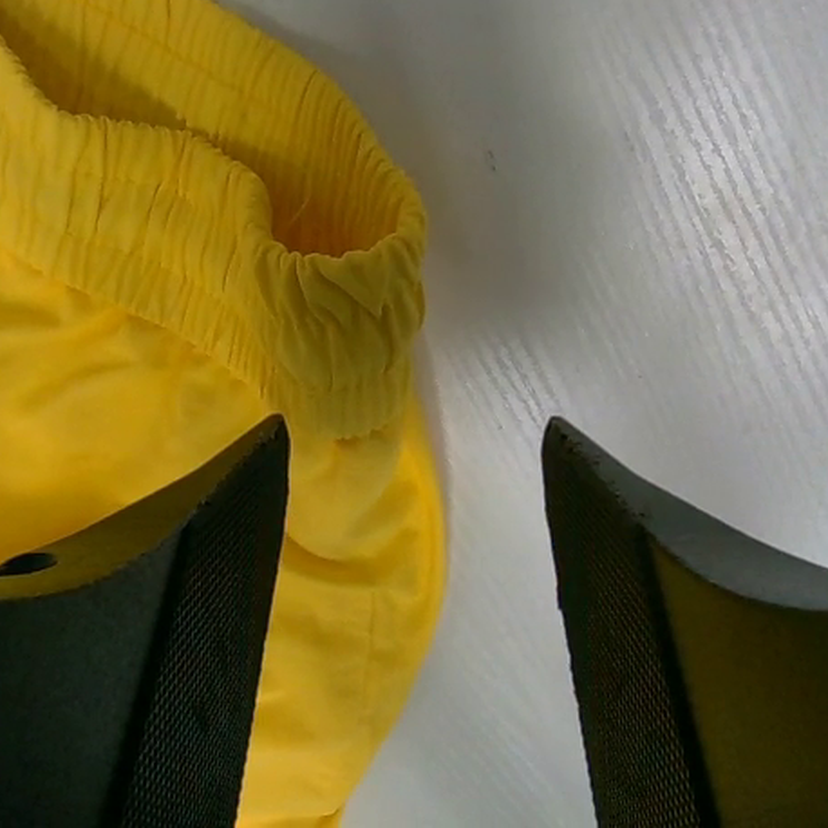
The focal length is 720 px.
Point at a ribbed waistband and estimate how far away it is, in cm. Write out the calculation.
Pixel: (91, 112)
Endpoints: (59, 279), (220, 9)
Apparent span = sqrt((220 - 59)**2 + (279 - 9)**2) = 314 px
True span ~ 8.4 cm
Depth = focal length * true span / apparent span = 720 * 8.4 / 314 = 19.3 cm
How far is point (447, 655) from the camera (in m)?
0.250
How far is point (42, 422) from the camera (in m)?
0.218
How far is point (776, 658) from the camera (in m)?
0.055
